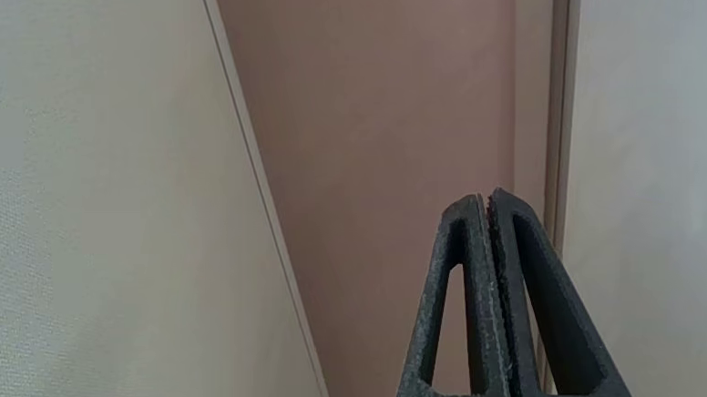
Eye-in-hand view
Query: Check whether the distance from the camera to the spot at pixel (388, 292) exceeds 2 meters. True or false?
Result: false
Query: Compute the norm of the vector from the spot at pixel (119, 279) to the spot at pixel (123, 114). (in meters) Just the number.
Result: 0.085
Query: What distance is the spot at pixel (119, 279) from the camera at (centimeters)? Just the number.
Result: 30.1
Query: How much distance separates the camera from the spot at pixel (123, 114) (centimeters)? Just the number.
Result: 32.1
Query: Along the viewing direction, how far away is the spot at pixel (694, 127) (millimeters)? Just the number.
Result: 524
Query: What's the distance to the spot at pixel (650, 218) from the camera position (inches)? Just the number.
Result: 22.9
